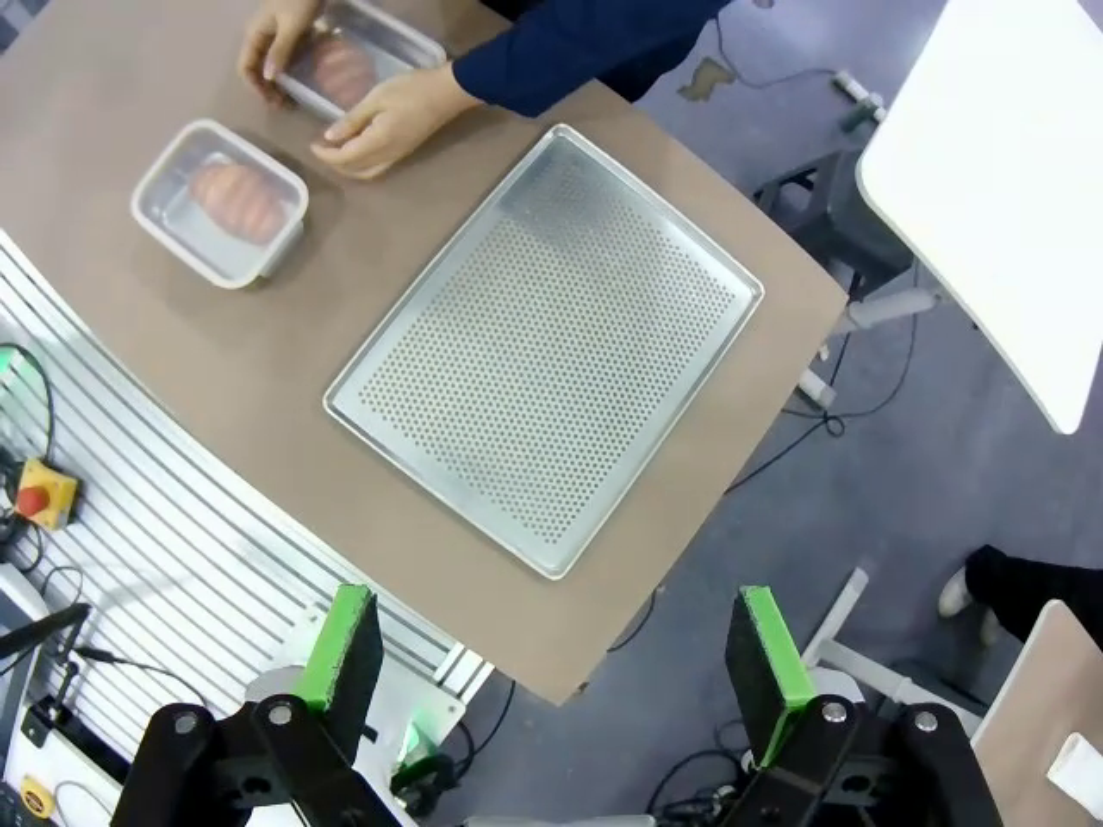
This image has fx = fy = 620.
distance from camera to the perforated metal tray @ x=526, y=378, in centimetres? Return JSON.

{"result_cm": 64.3}

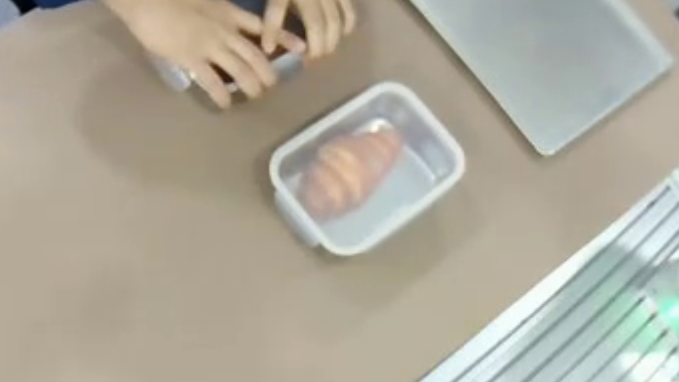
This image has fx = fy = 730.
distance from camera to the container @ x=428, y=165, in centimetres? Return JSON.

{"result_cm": 78.0}

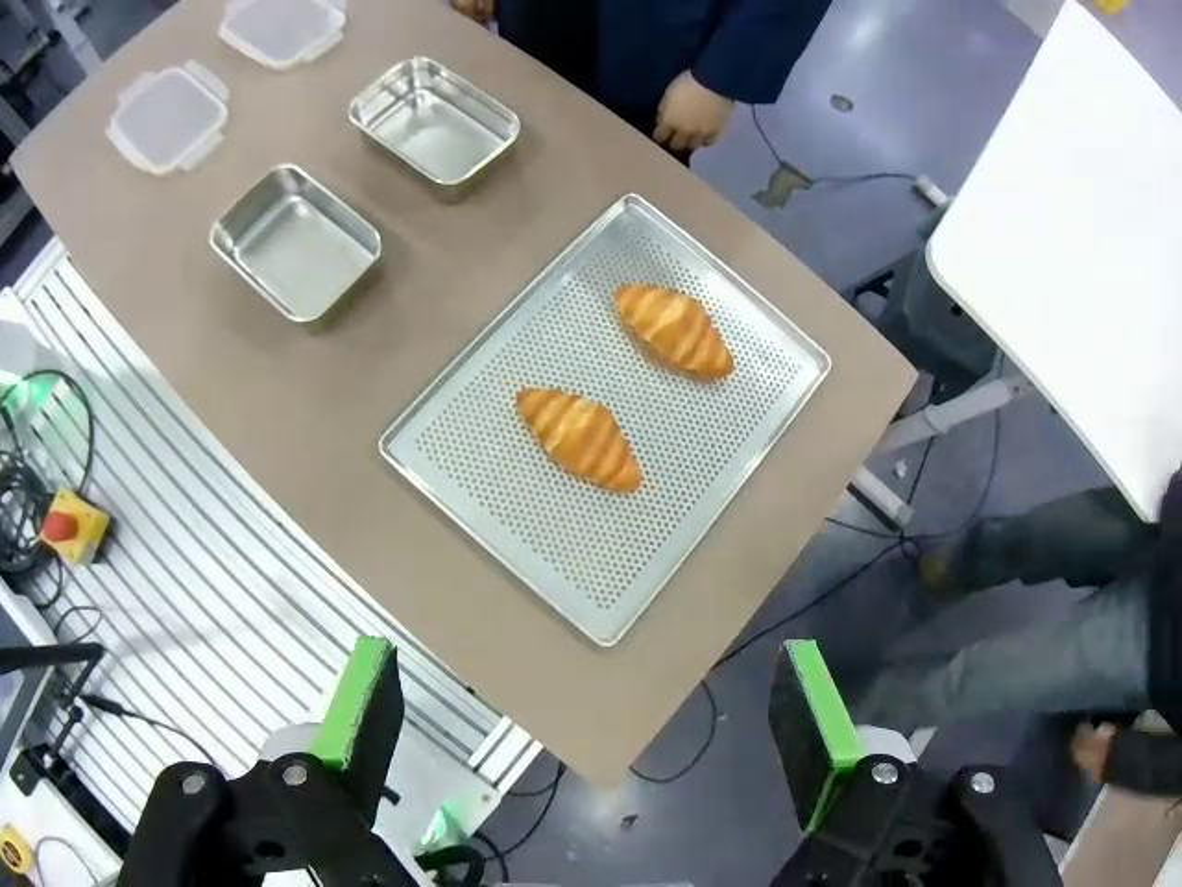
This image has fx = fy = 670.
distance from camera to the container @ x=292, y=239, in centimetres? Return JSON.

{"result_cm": 67.7}

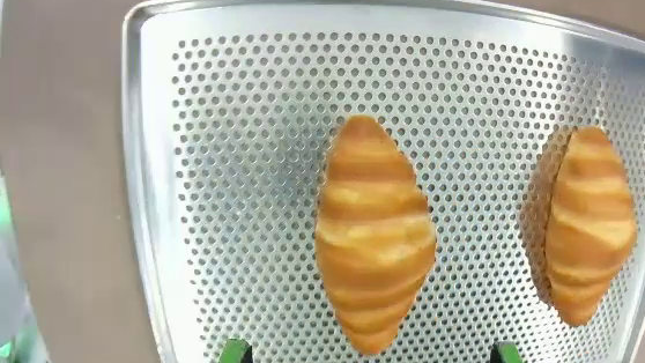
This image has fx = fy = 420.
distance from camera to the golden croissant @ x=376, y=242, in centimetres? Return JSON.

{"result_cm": 21.4}

